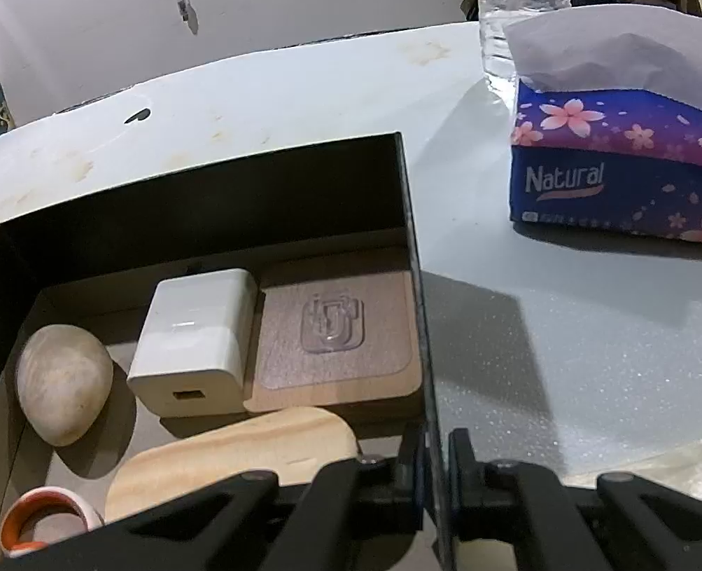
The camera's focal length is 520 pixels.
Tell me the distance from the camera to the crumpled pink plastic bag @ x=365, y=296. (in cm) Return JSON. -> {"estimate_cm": null}
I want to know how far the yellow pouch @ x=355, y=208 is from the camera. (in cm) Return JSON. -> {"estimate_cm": null}
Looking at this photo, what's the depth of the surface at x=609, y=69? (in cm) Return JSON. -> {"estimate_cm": 19.7}
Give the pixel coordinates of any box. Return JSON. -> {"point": [197, 189]}
